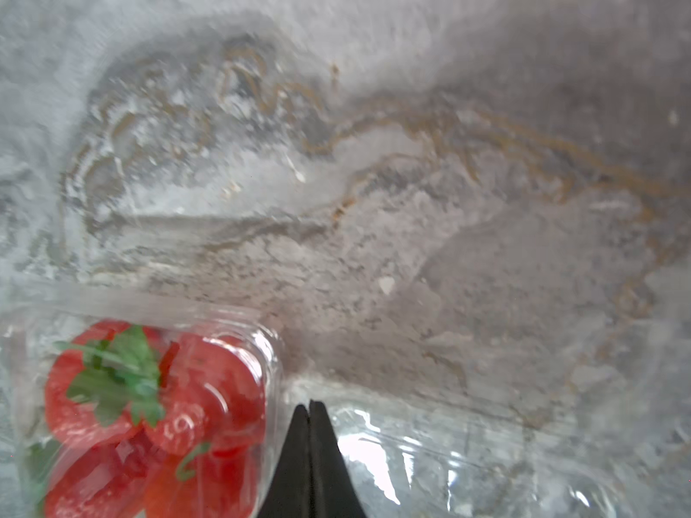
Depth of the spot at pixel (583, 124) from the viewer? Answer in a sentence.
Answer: The picture puts the spot at pixel (583, 124) at a depth of 0.093 m.
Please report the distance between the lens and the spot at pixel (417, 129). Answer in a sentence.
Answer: From the lens, the spot at pixel (417, 129) is about 0.097 m away.
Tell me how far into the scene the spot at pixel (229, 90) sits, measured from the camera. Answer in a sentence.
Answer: From the lens, the spot at pixel (229, 90) is about 0.100 m away.
